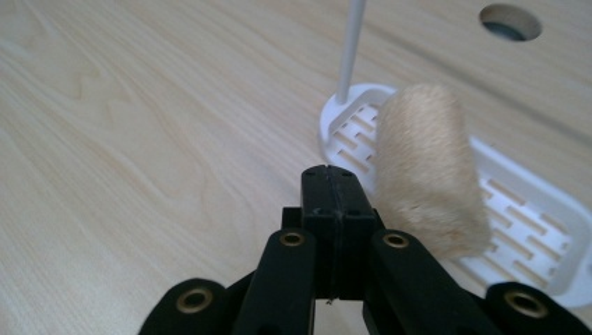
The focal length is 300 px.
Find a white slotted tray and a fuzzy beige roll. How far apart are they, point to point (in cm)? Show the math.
White slotted tray: pixel (536, 254), depth ≈ 16.1 cm
Fuzzy beige roll: pixel (427, 203), depth ≈ 12.1 cm
Difference across the image ≈ 8.3 cm
Depth difference = 16.1 − 12.1 = 4.0 cm
Distance = √(difference across the image² + depth difference²) = √(8.3² + 4.0²) = 9.2 cm
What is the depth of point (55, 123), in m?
0.208
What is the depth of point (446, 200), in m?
0.120
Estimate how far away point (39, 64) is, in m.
0.234
